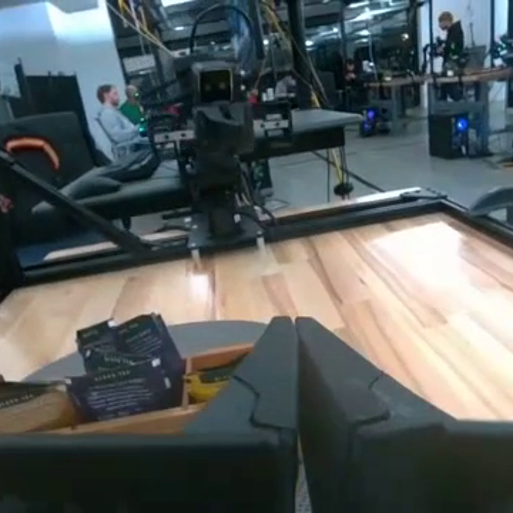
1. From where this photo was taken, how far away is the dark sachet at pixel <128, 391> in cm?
32.1 cm.
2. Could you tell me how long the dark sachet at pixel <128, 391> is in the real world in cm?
7.0 cm.
